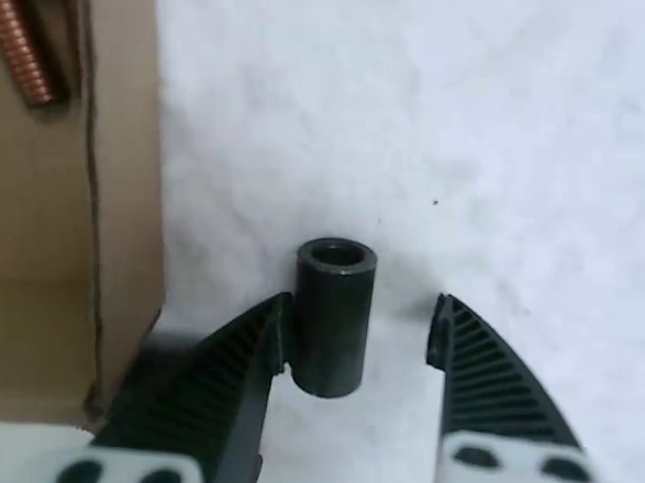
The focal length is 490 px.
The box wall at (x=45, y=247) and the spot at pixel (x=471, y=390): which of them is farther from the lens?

I think the box wall at (x=45, y=247).

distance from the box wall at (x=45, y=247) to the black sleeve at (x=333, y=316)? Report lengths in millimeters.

I'd say 75 mm.

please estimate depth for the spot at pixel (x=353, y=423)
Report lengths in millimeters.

It's 146 mm away.

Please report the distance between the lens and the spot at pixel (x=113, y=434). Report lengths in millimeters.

Looks like 82 mm.

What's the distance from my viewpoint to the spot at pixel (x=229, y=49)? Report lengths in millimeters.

The depth is 106 mm.

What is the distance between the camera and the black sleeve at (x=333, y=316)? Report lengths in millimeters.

112 mm or so.

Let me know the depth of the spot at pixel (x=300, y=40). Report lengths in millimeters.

I'd estimate 104 mm.

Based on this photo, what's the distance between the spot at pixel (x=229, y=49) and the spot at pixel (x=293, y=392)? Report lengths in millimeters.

They're about 93 mm apart.

